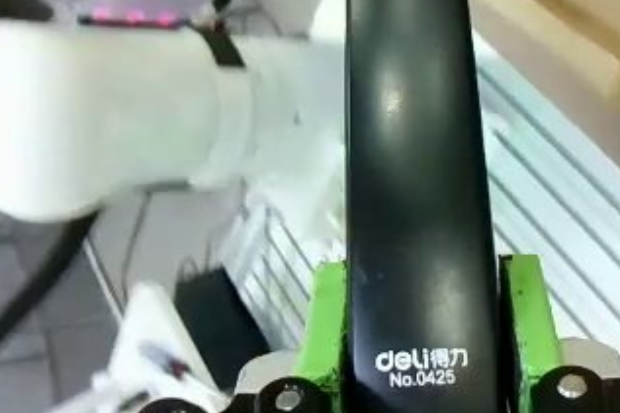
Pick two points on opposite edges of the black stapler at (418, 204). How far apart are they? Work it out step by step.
True span ≈ 2.7 cm
Endpoints: (347, 207), (490, 202)
Apparent span = √((490 − 347)² + (207 − 202)²) = 143 px
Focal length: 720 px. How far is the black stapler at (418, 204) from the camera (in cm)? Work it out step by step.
Distance = focal length × true span ÷ apparent span = 720 × 2.7 ÷ 143 = 13.6 cm
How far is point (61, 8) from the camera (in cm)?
203.4
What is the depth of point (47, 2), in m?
2.061
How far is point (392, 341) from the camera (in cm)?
12.5
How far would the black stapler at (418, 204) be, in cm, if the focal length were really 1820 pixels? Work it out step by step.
Distance = focal length × true span ÷ apparent span = 1820 × 2.7 ÷ 143 = 34.4 cm
